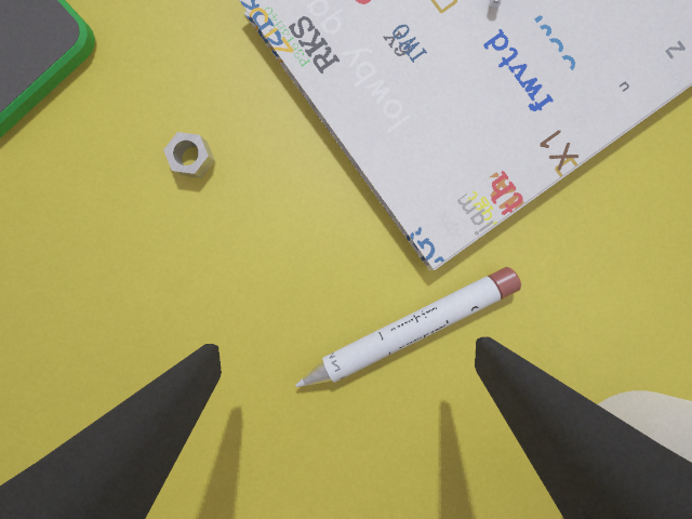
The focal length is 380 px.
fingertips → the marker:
42 mm
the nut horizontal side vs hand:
left
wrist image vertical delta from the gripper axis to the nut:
up: 65 mm
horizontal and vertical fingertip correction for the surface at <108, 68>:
left: 103 mm, up: 99 mm
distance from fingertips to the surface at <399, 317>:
49 mm
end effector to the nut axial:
58 mm
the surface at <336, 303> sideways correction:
left: 4 mm
